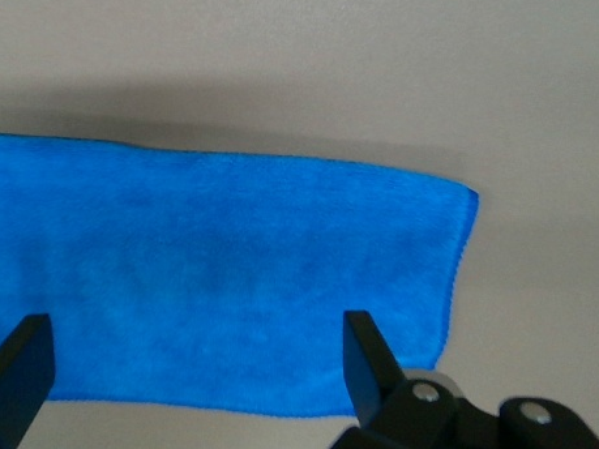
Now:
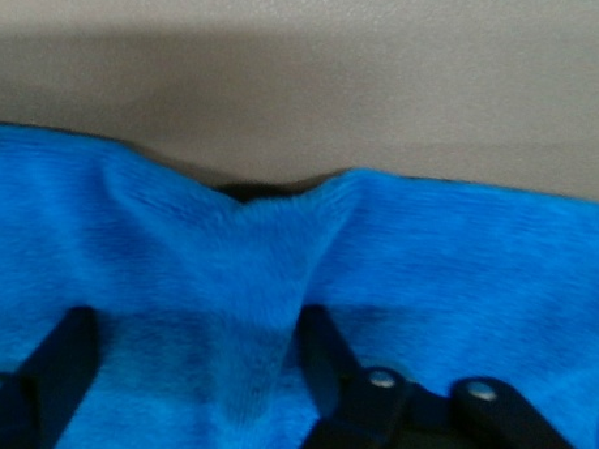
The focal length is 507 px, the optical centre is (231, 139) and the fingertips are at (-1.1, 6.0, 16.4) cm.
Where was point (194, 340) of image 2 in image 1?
[180, 252]
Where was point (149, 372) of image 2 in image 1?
[156, 273]
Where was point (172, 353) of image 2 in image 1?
[168, 260]
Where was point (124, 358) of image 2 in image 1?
[142, 265]
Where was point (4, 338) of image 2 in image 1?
[73, 259]
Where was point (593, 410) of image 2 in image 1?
[437, 299]
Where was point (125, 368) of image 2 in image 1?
[143, 272]
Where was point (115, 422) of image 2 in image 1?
[140, 308]
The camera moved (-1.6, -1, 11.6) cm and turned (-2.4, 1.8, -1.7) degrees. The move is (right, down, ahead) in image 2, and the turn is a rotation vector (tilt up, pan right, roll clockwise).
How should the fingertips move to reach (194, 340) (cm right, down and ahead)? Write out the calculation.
Match in image 1: (180, 252)
Lens distortion: small
Corrected for the turn = (180, 252) rotated by (2.4, -1.8, 1.7) degrees = (161, 228)
Parallax in y = 228 - 340 = -112 px
Pixels from centre = 228 - 139 = 89 px
Depth = (focal length * move down - pixels from centre * move ahead) / parallax = (507 * (-1) - 89 * 11.6) / (-112) = (-507 - 1032.4) / (-112) = -1539.4 / (-112) = 13.7 cm
Right of the camera = (x - centre x) * depth / focal length = (194 - 231) * 13.7 / 507 = -1.0 cm
Down from the camera = (y - centre y) * depth / focal length = (340 - 139) * 13.7 / 507 = 5.4 cm
From the fingertips = (right, down, depth) - fingertips = (-1.0, 5.4, 13.7) - (-1.1, 6.0, 16.4) = (0.1, -0.6, -2.7) cm
Between the fingers? maybe
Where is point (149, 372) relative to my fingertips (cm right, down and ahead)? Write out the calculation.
Match in image 1: (156, 273)
Lens distortion: small
Corrected for the turn = (156, 273) rotated by (2.4, -1.8, 1.7) degrees = (137, 249)
Parallax in y = 249 - 372 = -123 px
Pixels from centre = 249 - 139 = 110 px
Depth = (focal length * move down - pixels from centre * move ahead) / parallax = (507 * (-1) - 110 * 11.6) / (-123) = (-507 - 1276) / (-123) = -1783 / (-123) = 14.5 cm
Right of the camera = (x - centre x) * depth / focal length = (149 - 231) * 14.5 / 507 = -2.3 cm
Down from the camera = (y - centre y) * depth / focal length = (372 - 139) * 14.5 / 507 = 6.7 cm
From the fingertips = (right, down, depth) - fingertips = (-2.3, 6.7, 14.5) - (-1.1, 6.0, 16.4) = (-1.2, 0.7, -1.9) cm
Between the fingers? yes
